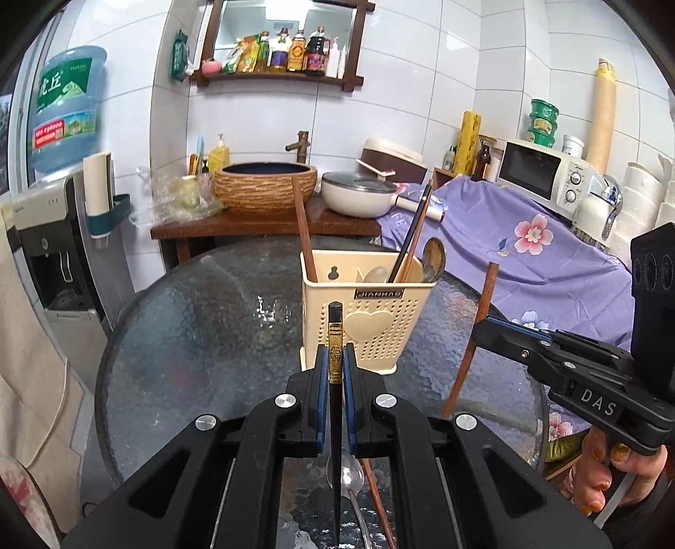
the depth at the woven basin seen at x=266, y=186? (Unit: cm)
73.8 cm
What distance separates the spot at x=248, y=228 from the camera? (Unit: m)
0.762 m
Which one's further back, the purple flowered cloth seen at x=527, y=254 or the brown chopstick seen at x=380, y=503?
The purple flowered cloth
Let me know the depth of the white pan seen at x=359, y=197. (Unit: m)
0.815 m
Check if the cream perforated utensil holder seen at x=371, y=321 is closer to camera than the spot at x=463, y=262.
Yes
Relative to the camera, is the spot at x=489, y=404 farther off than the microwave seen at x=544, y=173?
No
